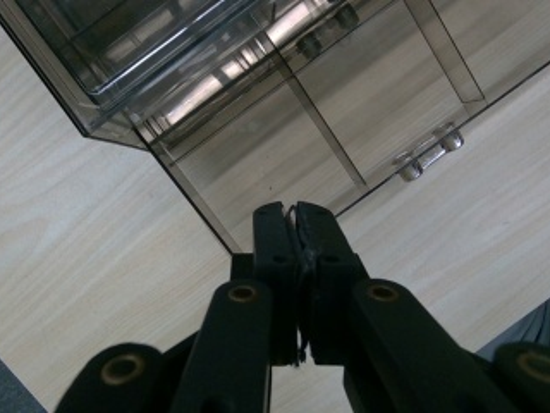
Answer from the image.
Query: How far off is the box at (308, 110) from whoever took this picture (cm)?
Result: 23.0 centimetres
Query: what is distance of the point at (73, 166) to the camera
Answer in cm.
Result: 22.2 centimetres
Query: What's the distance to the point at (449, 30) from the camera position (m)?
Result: 0.232 metres
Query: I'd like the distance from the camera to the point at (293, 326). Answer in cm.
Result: 8.0 centimetres
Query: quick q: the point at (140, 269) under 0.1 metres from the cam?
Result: no
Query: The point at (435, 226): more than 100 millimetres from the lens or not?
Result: yes
